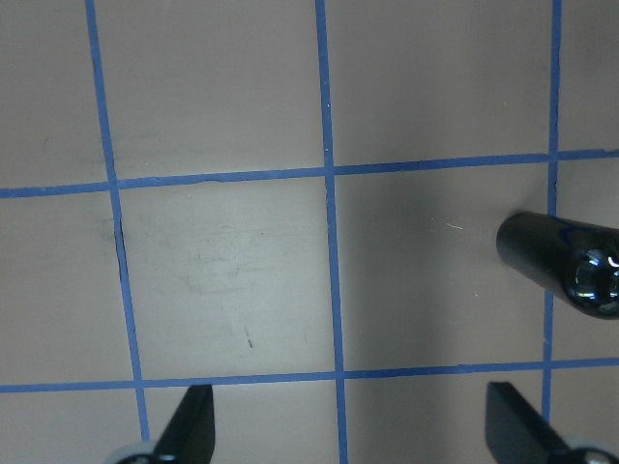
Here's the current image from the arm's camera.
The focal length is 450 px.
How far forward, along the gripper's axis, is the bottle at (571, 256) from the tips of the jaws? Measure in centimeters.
19.0 centimeters
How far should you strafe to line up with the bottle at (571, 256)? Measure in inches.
7.4 inches to the right
